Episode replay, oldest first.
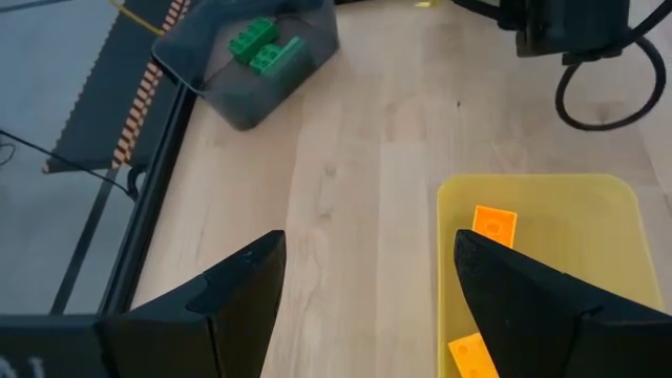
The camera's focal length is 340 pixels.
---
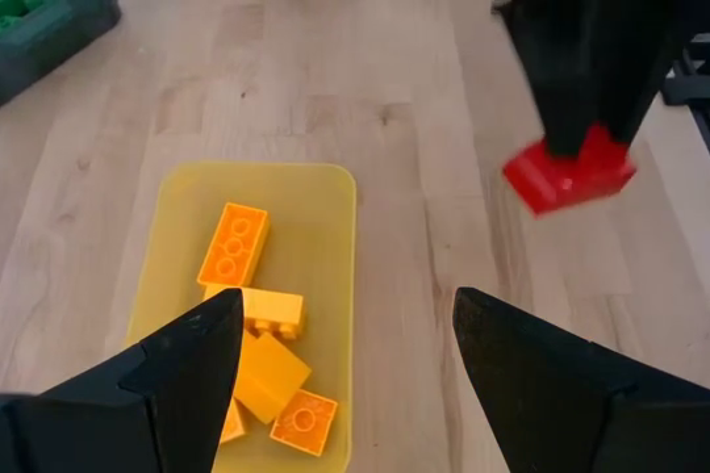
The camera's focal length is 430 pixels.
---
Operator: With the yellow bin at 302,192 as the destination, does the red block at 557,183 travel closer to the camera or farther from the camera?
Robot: farther
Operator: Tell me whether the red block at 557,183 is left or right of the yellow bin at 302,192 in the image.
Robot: right
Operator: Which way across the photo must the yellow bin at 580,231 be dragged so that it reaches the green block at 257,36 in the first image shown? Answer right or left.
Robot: left
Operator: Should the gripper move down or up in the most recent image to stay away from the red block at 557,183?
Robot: down
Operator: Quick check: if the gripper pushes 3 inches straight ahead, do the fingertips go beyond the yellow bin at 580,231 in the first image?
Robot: no
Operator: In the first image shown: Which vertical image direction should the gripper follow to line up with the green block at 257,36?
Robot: up
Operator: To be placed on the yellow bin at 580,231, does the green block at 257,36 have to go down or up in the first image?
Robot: down
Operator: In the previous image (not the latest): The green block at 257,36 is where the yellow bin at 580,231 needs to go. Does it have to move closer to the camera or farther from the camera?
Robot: farther
